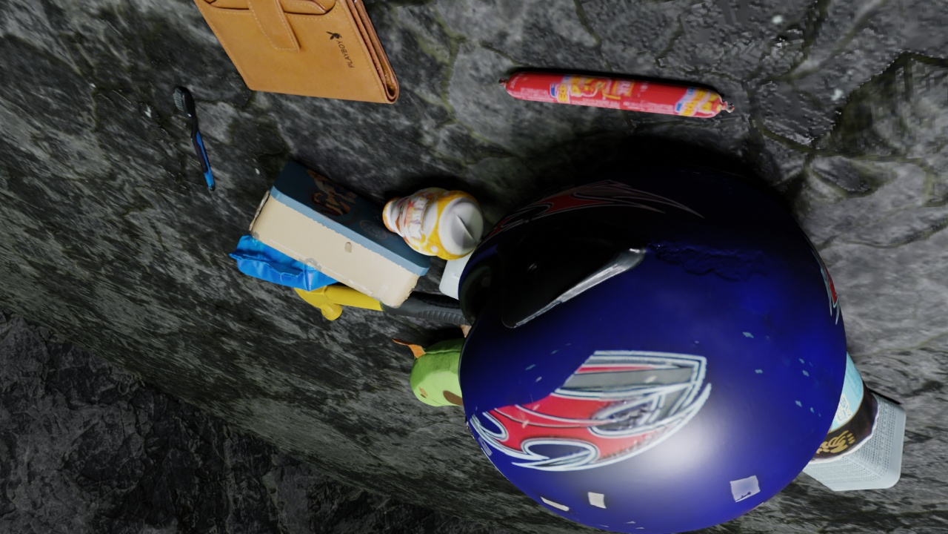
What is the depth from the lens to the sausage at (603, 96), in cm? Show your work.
Edges: (501, 81), (732, 105)
True size across the line of sight ≈ 15.2 cm
Size in pixels = √((732 - 501)² + (105 - 81)²) = 232 px
Focal length ≈ 680 px
Depth = focal length × true size / size in pixels = 680 × 15.2 / 232 = 44.6 cm
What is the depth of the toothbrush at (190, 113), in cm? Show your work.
Edges: (175, 87), (215, 188)
True size across the line of sight ≈ 11.4 cm
Size in pixels = √((215 - 175)² + (188 - 87)²) = 109 px
Depth = focal length × true size / size in pixels = 680 × 11.4 / 109 = 71.1 cm
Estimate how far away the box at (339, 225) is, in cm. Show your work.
Edges: (266, 194), (423, 275)
True size across the line of sight ≈ 17.7 cm
Size in pixels = √((423 - 266)² + (275 - 194)²) = 177 px
Depth = focal length × true size / size in pixels = 680 × 17.7 / 177 = 68.0 cm
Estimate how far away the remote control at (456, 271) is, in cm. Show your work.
Edges: (472, 251), (457, 299)
True size across the line of sight ≈ 5.5 cm
Size in pixels = √((472 - 457)² + (299 - 251)²) = 50 px
Depth = focal length × true size / size in pixels = 680 × 5.5 / 50 = 74.8 cm
